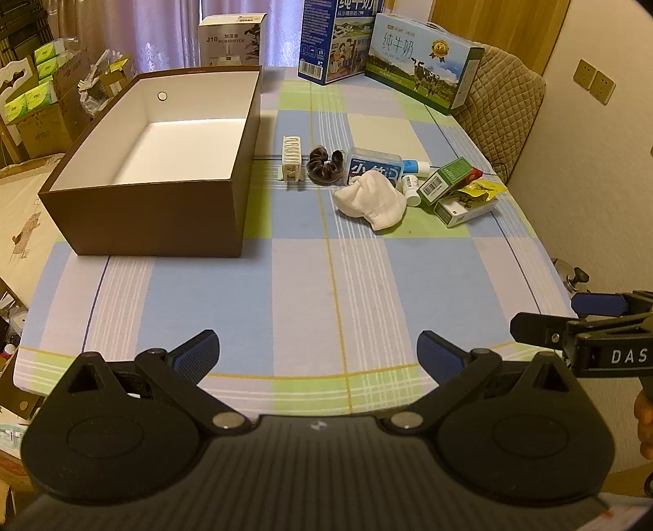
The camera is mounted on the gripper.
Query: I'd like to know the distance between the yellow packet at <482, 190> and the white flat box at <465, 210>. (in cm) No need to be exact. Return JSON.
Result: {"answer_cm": 4}
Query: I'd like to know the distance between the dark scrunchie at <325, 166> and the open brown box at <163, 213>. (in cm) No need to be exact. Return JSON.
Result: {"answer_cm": 24}
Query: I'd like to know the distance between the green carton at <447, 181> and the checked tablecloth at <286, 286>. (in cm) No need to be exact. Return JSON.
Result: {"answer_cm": 26}
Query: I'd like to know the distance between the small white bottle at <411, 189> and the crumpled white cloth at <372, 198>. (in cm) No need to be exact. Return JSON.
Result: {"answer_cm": 9}
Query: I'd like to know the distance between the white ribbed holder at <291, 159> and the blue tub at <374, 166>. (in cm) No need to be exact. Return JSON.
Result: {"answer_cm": 12}
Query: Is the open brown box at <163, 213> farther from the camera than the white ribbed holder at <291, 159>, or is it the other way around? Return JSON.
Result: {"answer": "white ribbed holder"}
